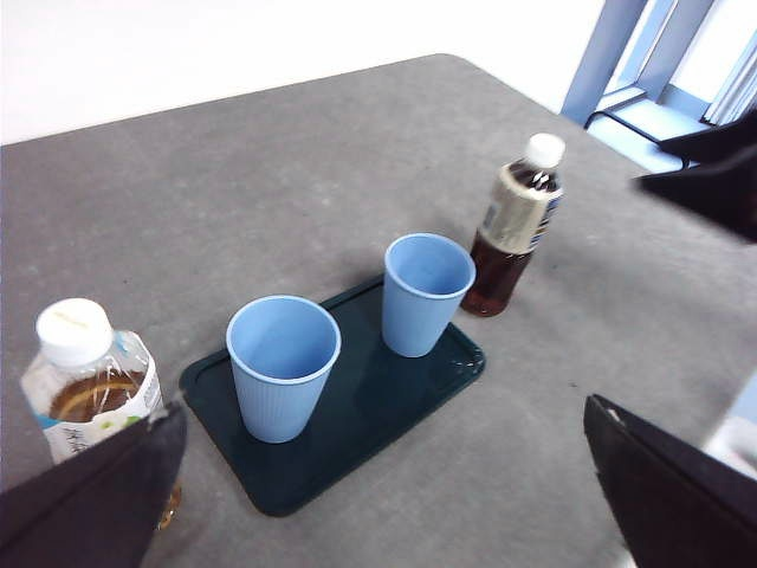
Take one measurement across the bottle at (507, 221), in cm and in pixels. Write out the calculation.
True size ≈ 5.7 cm
Endpoints: (487, 214), (542, 235)
Apparent size = √((542 - 487)² + (235 - 214)²) = 59 px
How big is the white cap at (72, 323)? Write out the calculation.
True size ≈ 3.2 cm
Endpoints: (67, 300), (82, 363)
Apparent size = √((82 - 67)² + (363 - 300)²) = 65 px
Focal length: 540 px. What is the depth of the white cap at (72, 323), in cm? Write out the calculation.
Depth = focal length · true size / apparent size = 540 · 3.2 / 65 = 26.6 cm
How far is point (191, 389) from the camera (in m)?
0.481
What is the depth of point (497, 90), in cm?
106.8
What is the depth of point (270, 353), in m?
0.451
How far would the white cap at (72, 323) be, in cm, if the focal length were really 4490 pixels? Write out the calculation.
Depth = focal length · true size / apparent size = 4490 · 3.2 / 65 = 221.0 cm
